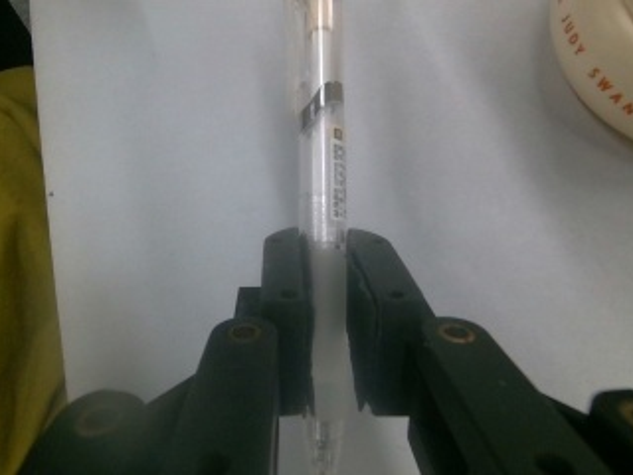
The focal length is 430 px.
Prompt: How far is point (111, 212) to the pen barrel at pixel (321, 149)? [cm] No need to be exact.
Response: About 10 centimeters.

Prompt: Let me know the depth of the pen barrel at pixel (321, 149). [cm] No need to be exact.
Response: Roughly 9 centimeters from the viewpoint.

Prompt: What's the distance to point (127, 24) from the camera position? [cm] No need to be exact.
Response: Estimated at 18 centimeters.

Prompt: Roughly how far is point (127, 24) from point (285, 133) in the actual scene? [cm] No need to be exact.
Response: I'd say 9 centimeters.

